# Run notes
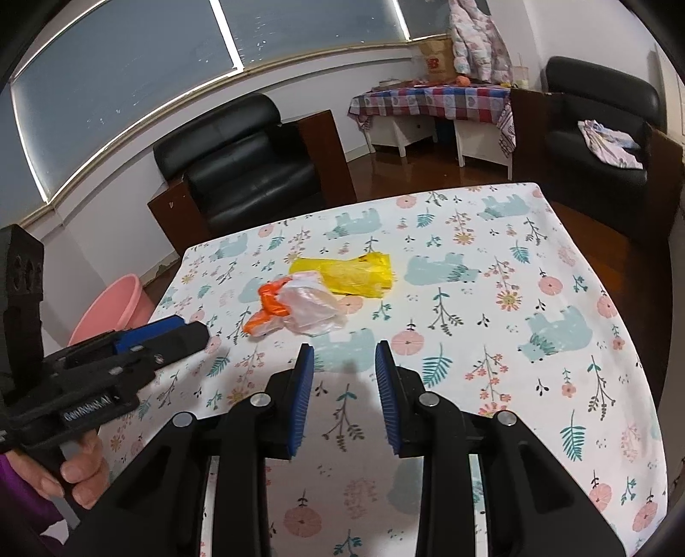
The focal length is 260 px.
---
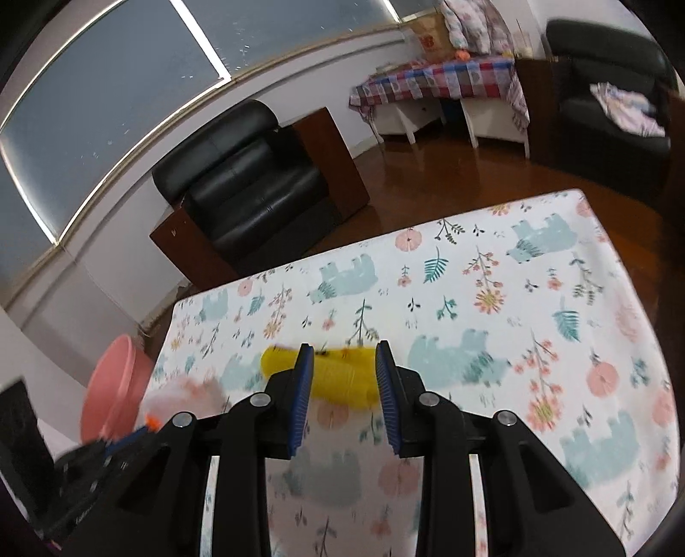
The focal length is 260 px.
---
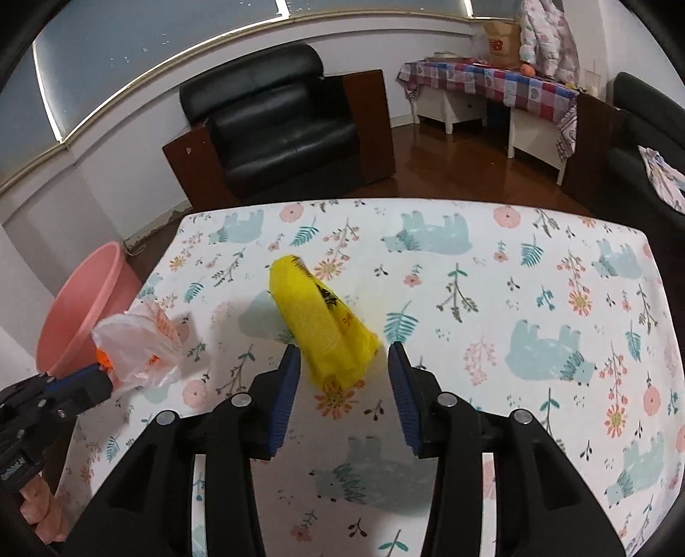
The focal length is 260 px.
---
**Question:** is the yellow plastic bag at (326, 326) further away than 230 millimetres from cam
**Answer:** No

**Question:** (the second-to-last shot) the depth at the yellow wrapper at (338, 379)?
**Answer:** ~149 millimetres

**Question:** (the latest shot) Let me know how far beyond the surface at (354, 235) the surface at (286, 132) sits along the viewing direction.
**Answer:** ~780 millimetres

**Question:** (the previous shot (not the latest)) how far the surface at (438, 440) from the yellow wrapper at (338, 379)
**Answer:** ~96 millimetres

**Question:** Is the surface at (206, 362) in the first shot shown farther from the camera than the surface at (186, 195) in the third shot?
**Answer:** No

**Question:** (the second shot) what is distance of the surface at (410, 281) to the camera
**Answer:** ~201 millimetres

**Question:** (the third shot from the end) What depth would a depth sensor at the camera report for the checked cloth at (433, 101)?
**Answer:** ~1238 millimetres

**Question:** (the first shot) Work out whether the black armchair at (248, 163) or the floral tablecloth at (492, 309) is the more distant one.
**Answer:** The black armchair

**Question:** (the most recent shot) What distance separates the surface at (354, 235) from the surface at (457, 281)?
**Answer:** ~86 millimetres

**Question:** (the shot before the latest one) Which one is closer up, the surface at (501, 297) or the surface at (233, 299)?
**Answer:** The surface at (501, 297)

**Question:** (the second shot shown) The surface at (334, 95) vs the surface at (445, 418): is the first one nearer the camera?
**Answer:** No

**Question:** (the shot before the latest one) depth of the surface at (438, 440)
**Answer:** ~58 millimetres

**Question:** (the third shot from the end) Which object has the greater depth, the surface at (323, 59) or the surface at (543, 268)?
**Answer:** The surface at (323, 59)

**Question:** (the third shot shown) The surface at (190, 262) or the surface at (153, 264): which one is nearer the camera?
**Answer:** The surface at (190, 262)

